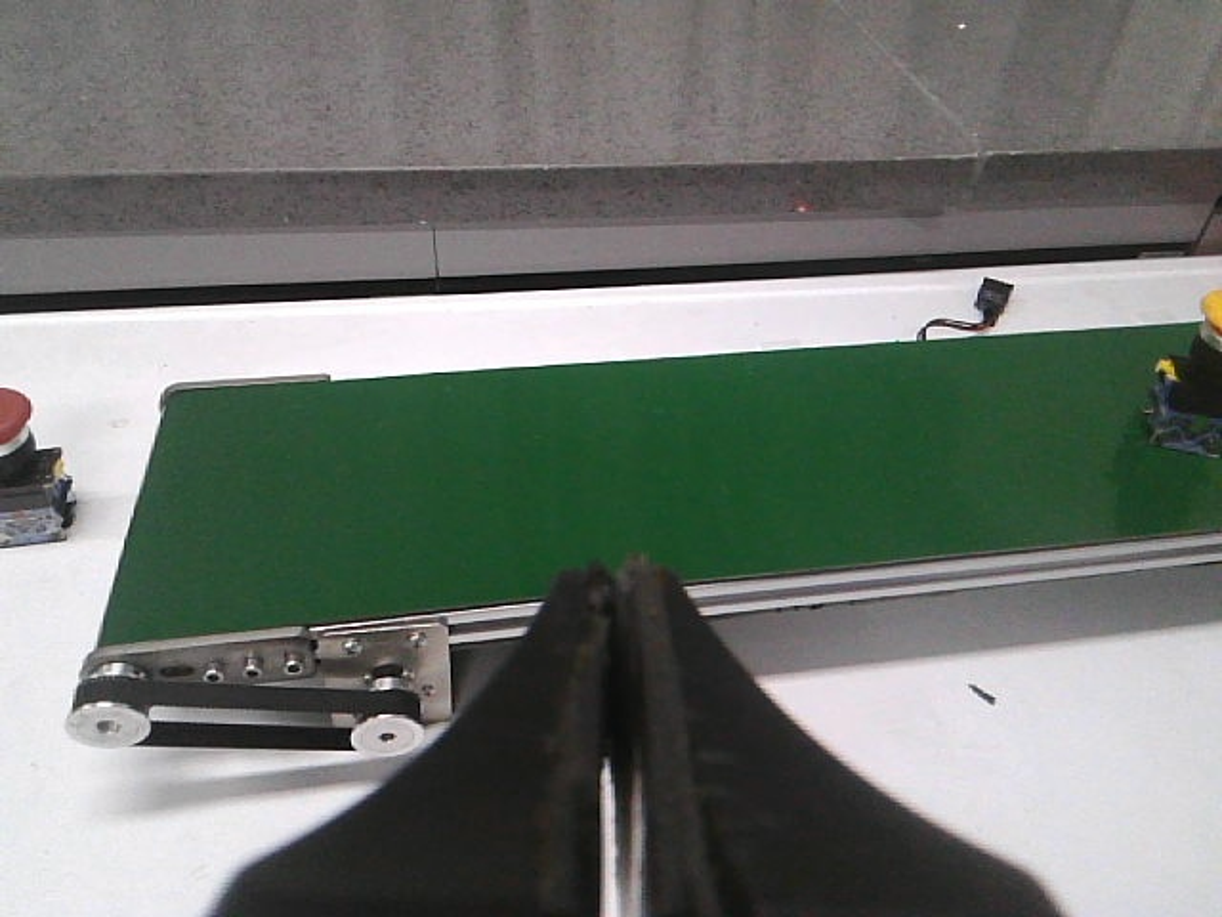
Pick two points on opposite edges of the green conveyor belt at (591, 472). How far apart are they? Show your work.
Actual size: about 47.0 cm
Endpoints: (135, 519), (1140, 416)
Apparent size = sqrt((1140 - 135)^2 + (519 - 416)^2) = 1010 px
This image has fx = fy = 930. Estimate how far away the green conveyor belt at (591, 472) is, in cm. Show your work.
Depth = focal length * actual size / apparent size = 930 * 47.0 / 1010 = 43.3 cm
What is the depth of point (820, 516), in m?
0.413
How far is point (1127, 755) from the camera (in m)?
0.409
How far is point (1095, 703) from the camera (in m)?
0.428
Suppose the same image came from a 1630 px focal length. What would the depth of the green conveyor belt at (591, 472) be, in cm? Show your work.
Depth = focal length * actual size / apparent size = 1630 * 47.0 / 1010 = 75.9 cm
